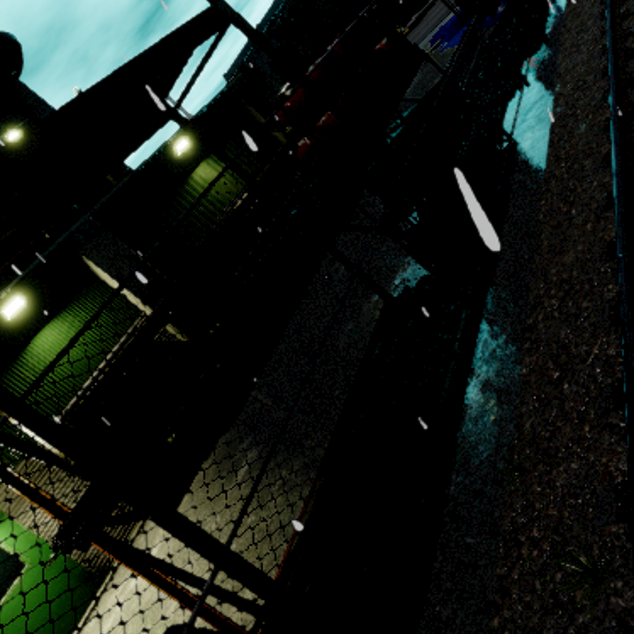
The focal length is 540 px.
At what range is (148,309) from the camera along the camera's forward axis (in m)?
12.8

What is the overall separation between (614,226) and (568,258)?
0.51 m

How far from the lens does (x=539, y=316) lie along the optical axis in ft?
17.2

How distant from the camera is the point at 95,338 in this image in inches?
473

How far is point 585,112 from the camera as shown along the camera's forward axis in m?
6.88

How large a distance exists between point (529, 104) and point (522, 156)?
1.82 metres

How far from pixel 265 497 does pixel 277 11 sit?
51368 millimetres

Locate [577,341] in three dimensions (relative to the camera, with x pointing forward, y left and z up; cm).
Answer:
(453, -208, -15)

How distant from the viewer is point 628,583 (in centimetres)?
313

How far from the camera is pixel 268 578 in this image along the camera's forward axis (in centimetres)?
378

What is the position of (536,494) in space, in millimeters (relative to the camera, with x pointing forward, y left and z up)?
(4047, -1501, -1171)

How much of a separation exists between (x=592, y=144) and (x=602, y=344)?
10.3 ft

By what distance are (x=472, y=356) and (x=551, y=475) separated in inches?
75.3

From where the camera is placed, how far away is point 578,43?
28.6ft

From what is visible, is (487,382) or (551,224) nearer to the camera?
(487,382)

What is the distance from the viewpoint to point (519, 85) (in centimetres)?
953

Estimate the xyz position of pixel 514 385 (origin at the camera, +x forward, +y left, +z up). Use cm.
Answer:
(503, -173, -55)

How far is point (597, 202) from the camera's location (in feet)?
17.7

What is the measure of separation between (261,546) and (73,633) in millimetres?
5639
